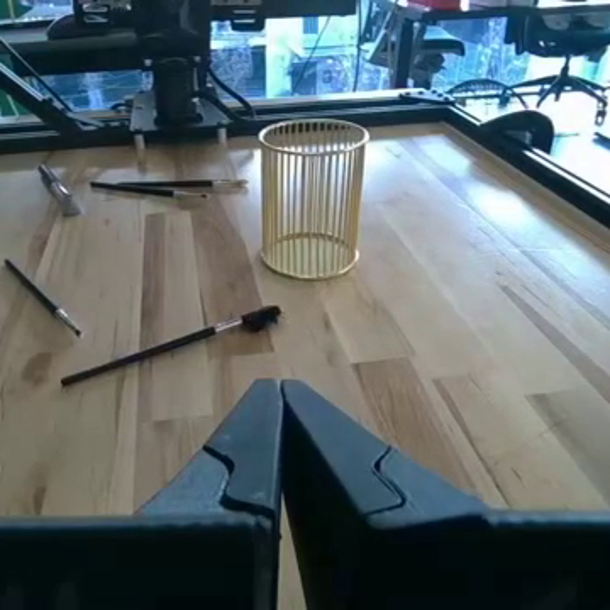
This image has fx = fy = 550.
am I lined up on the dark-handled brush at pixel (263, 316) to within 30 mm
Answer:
No
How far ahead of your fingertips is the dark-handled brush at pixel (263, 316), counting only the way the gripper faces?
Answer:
0.254 m ahead.
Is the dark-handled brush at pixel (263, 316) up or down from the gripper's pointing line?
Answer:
It's down in the gripper's frame.
